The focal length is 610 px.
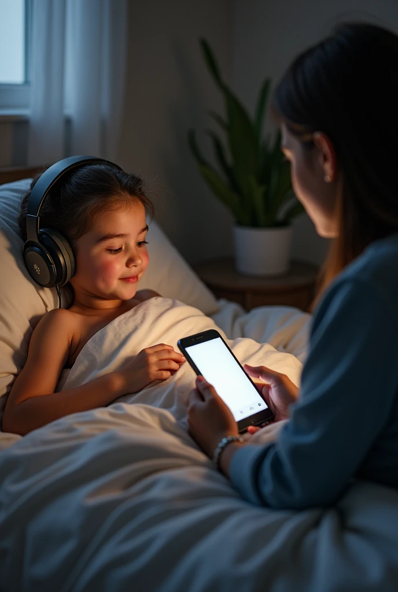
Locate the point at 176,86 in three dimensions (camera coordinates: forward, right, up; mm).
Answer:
(2527, -94, 866)

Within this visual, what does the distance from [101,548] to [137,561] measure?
0.05 m

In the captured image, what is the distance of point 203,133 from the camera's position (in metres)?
2.75

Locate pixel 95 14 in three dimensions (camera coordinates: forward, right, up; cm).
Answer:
(190, -32, 88)

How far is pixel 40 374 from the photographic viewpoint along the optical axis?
1.17 meters

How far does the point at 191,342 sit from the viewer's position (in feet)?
3.66

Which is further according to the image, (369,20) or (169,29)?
(169,29)

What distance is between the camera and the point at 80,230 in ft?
4.16

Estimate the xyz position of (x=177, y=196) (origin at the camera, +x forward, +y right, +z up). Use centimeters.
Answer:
(265, -9, 43)

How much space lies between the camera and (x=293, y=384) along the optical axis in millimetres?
1102

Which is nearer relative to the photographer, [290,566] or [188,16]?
[290,566]

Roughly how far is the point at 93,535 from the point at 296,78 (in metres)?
0.63

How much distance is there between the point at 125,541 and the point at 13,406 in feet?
1.53

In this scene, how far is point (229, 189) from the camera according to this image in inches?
92.6

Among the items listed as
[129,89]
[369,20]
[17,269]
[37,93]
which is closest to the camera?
[369,20]

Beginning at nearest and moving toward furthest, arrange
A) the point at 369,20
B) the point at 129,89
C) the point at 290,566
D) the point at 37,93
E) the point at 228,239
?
the point at 290,566 < the point at 369,20 < the point at 37,93 < the point at 129,89 < the point at 228,239

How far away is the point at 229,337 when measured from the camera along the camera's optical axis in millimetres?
1579

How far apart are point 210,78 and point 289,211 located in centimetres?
78

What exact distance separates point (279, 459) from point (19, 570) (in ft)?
1.19

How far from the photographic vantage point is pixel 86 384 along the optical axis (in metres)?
1.12

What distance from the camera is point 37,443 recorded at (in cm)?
88

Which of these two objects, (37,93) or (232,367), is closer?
(232,367)

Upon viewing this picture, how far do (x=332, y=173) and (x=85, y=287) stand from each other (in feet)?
2.25
